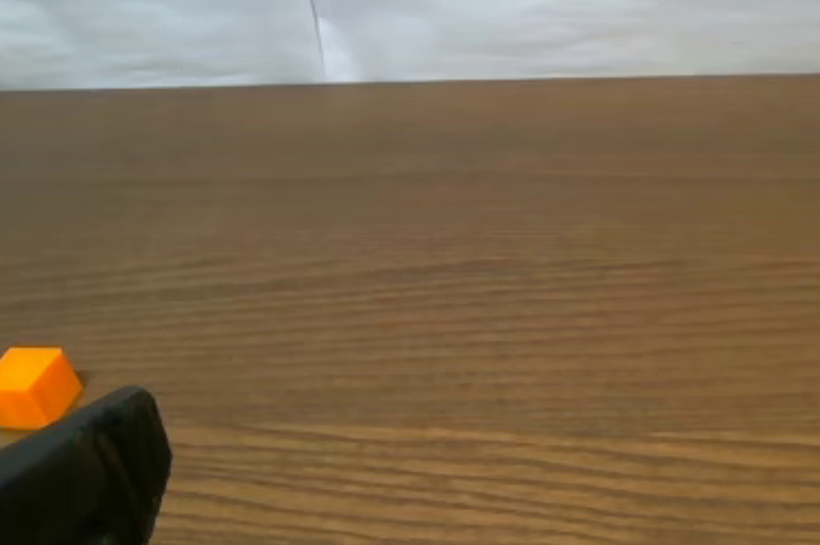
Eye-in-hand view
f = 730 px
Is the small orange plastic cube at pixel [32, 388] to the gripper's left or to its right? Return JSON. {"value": "left"}
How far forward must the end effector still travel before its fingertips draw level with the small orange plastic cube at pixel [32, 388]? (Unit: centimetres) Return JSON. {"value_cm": 16.6}
